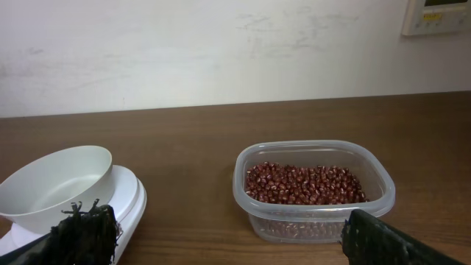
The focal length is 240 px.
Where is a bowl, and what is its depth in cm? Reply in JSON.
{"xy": [287, 224], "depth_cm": 23.8}
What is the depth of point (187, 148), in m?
0.462
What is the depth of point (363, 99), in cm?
58.5
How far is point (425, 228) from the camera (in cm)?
26.9
